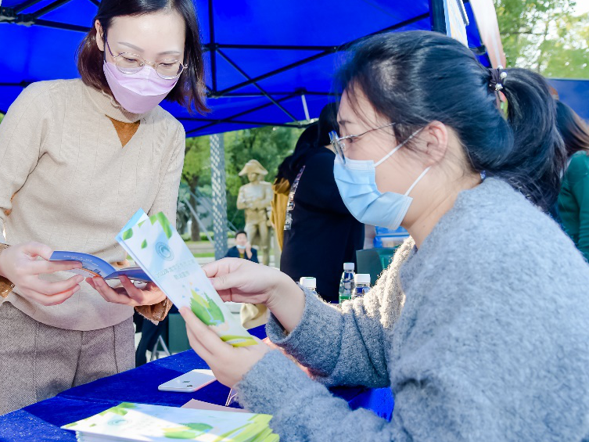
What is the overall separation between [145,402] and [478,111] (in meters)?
1.04

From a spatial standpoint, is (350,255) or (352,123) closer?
(352,123)

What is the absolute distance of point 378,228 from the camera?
610 centimetres

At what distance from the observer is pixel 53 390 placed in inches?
69.3

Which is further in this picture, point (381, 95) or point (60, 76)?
point (60, 76)

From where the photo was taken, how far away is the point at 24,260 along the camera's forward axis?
139 centimetres

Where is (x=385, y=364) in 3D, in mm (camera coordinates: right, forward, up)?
(247, 1678, -392)

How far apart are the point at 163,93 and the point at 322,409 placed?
3.74ft

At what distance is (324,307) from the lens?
1.67 meters

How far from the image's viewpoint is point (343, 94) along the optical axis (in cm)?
143

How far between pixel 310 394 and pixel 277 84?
4888 mm

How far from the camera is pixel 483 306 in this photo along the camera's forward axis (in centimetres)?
93

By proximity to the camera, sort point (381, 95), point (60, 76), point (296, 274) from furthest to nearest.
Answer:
point (60, 76) > point (296, 274) > point (381, 95)

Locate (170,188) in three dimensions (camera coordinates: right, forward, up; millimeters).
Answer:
(-419, 2009, 111)

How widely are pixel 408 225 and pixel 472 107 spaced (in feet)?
1.00

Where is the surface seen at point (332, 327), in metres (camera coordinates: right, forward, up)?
(0.10, 1.64, -0.29)

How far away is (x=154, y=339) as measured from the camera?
4.64m

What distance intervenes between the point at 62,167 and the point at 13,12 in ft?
5.72

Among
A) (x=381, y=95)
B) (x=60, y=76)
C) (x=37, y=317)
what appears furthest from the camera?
(x=60, y=76)

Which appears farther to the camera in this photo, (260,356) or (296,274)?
(296,274)

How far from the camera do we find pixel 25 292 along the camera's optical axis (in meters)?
1.46

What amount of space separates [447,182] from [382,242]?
4.77m

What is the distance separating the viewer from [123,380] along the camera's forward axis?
5.59ft
